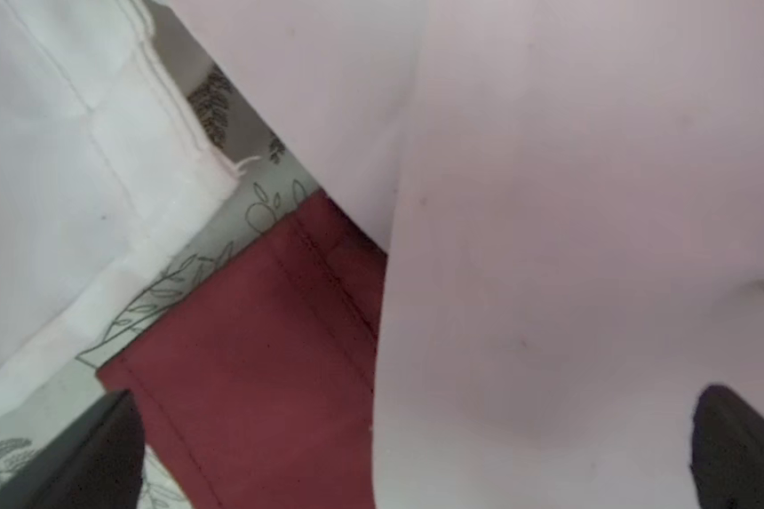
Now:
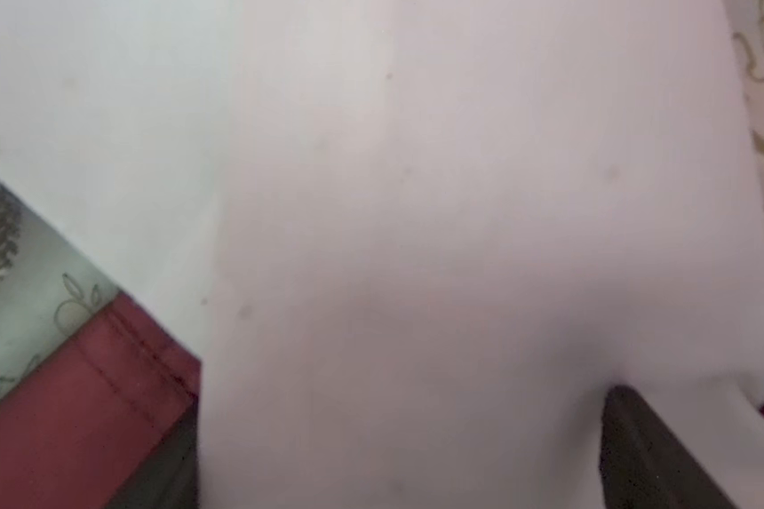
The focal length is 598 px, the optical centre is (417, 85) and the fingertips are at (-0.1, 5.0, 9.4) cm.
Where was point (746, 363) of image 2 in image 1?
out of view
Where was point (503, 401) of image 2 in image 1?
[597, 282]
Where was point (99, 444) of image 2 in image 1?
[278, 312]
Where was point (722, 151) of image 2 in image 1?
out of view
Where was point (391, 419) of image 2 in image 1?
[517, 288]
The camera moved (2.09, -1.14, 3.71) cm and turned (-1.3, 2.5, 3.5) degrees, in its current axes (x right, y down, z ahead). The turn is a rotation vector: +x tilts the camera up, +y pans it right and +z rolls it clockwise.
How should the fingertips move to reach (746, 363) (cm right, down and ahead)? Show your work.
Match in image 1: out of view, so can't triangulate
Depth: about 9.9 cm
Right of the camera: about 5.4 cm
Down from the camera: about 4.3 cm
From the fingertips = (right, down, depth) - fingertips = (5.4, 4.3, 9.9) - (-0.1, 5.0, 9.4) = (5.5, -0.7, 0.5) cm
Between the fingers? no
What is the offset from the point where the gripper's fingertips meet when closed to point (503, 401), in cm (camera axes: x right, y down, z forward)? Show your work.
Match in image 1: (597, 282)
Lens distortion: small
Corrected for the turn = (597, 282) rotated by (1.3, -2.5, -3.5) degrees = (579, 254)
Shift in y = 254 - 401 = -147 px
Pixels from centre = 254 - 85 = 169 px
Depth = (focal length * move down - pixels from centre * move ahead) / shift = (598 * (-1.14) - 169 * 3.71) / (-147) = (-681.72 - 626.99) / (-147) = -1308.71 / (-147) = 8.9 cm
Right of the camera: about 1.3 cm
Down from the camera: about 4.4 cm
From the fingertips = (right, down, depth) - fingertips = (1.3, 4.4, 8.9) - (-0.1, 5.0, 9.4) = (1.4, -0.6, -0.5) cm
Between the fingers? yes
